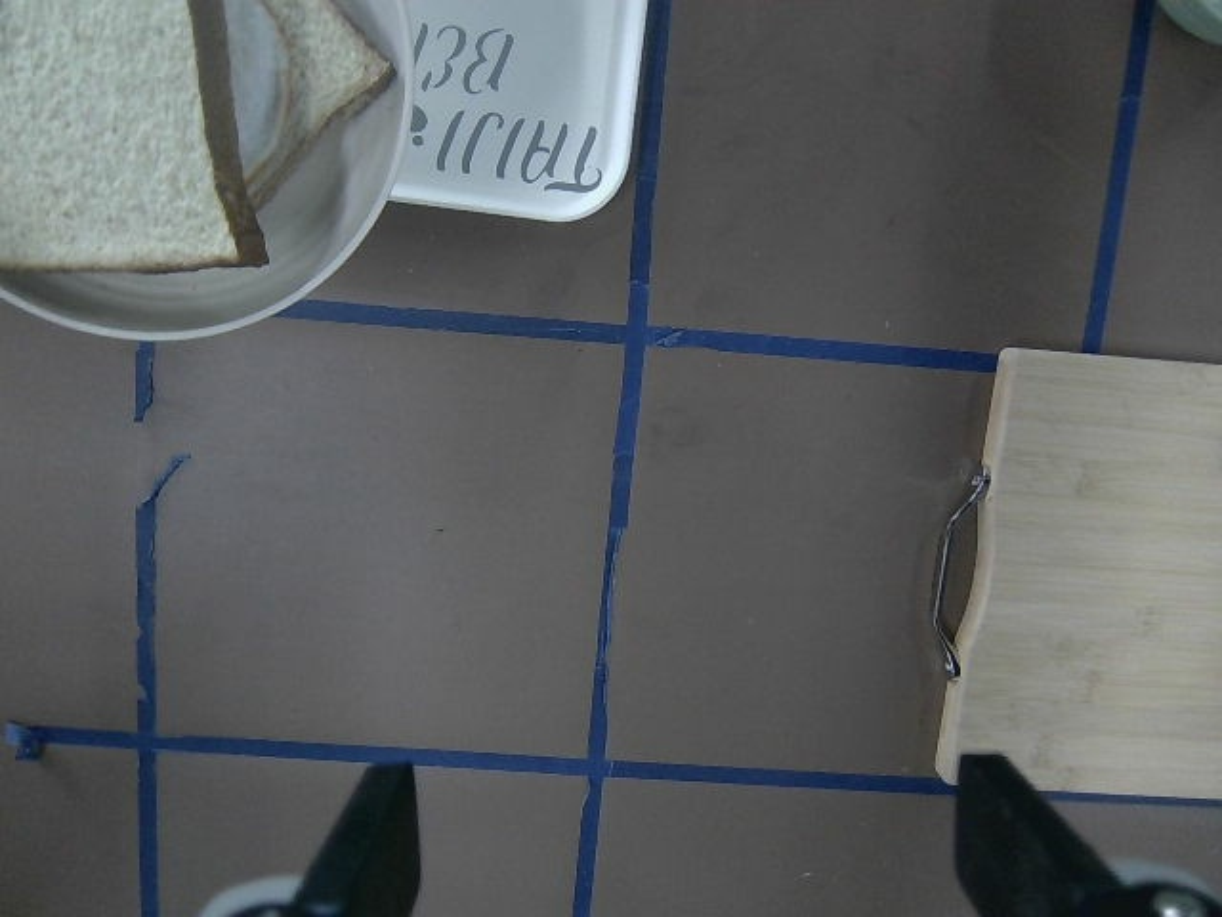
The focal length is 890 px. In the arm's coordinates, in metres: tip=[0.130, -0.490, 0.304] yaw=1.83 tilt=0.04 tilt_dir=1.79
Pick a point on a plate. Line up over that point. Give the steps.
Plate: at (524, 109)
Going straight down, the gripper lands at: (618, 503)
Gap right in the picture ≈ -0.043 m
Gap up in the picture ≈ 0.197 m
Picture right, in the arm's axes = (cos(yaw), sin(yaw)) = (cos(1.83), sin(1.83)) = (-0.256, 0.967)
Picture up, in the arm's axes = (-sin(yaw), cos(yaw)) = (-0.967, -0.256)
Move = gap right × picture right + gap up × picture up = -0.043 × (-0.256, 0.967) + 0.197 × (-0.967, -0.256) = (-0.179, -0.092) m
New position = tip + move = (0.130, -0.490) + (-0.179, -0.092) = (-0.049, -0.582) m
Distance to move = √((-0.179)² + (-0.092)²) = 0.201 m
Lined up already (within 0.02 m)? 0.201 ≥ 0.02, so no
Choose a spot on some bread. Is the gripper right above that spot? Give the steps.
Bread: at (121, 163)
Going straight down, the gripper lands at: (618, 503)
Gap right in the picture ≈ -0.165 m
Gap up in the picture ≈ 0.142 m
Picture right, in the arm's axes = (cos(yaw), sin(yaw)) = (cos(1.83), sin(1.83)) = (-0.256, 0.967)
Picture up, in the arm's axes = (-sin(yaw), cos(yaw)) = (-0.967, -0.256)
Move = gap right × picture right + gap up × picture up = -0.165 × (-0.256, 0.967) + 0.142 × (-0.967, -0.256) = (-0.095, -0.196) m
New position = tip + move = (0.130, -0.490) + (-0.095, -0.196) = (0.035, -0.686) m
Distance to move = √((-0.095)² + (-0.196)²) = 0.218 m
Lined up (within 0.02 m)? 0.218 ≥ 0.02, so no
